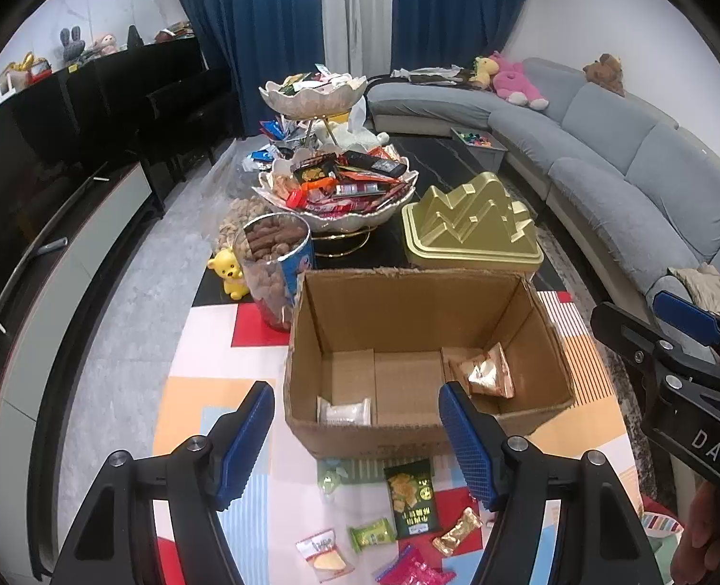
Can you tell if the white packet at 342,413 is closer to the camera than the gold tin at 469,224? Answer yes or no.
Yes.

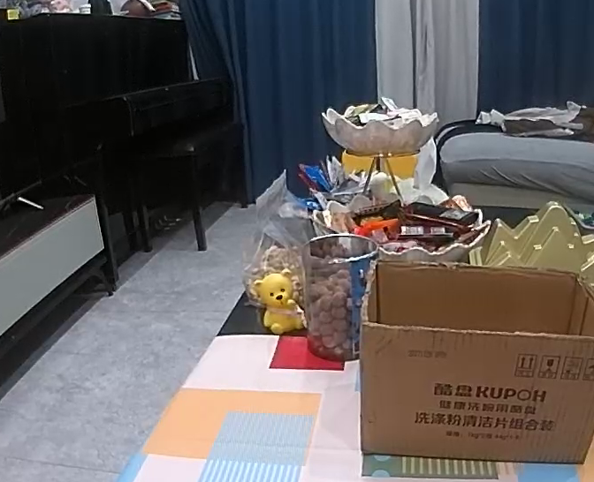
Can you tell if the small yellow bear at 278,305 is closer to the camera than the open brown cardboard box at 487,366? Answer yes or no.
No.

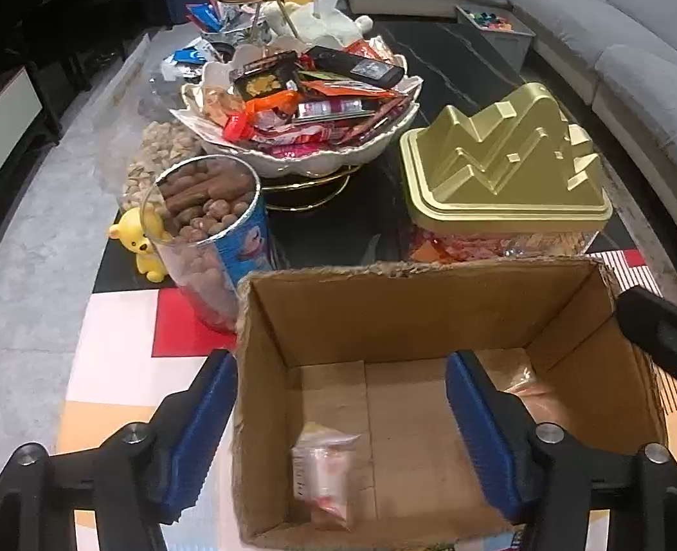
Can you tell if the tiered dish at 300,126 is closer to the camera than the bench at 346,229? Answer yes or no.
Yes.

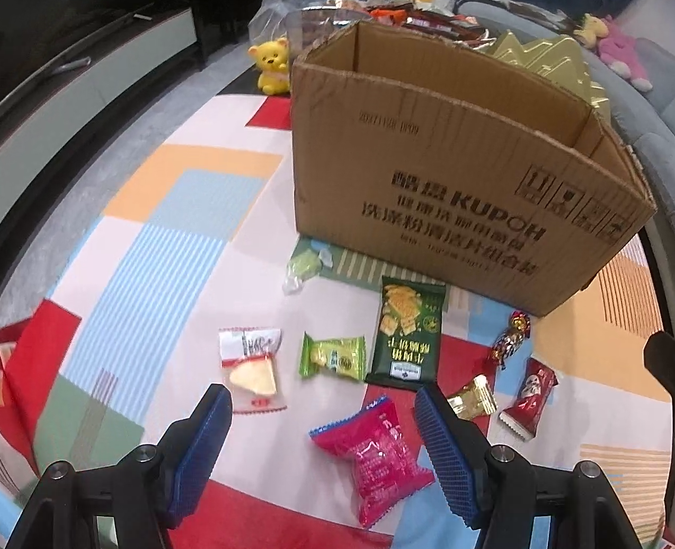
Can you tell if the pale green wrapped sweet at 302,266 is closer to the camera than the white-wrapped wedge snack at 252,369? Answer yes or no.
No.

